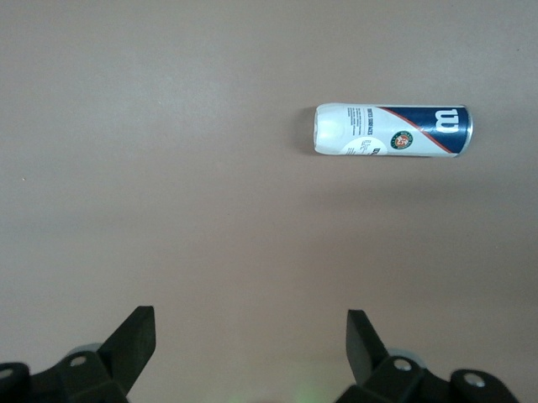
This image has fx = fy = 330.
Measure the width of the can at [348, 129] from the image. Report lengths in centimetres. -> 6.8 centimetres
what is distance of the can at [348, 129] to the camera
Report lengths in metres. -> 0.453 metres
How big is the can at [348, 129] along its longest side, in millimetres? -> 215 millimetres
